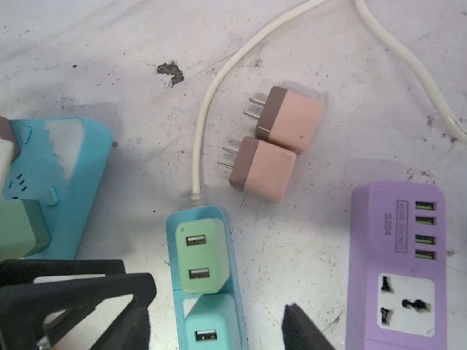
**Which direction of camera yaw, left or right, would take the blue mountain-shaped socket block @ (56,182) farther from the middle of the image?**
right

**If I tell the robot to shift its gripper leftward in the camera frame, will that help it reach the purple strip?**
no

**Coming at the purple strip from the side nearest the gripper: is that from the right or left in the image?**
left

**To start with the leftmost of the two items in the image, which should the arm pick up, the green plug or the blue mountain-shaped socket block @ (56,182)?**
the blue mountain-shaped socket block

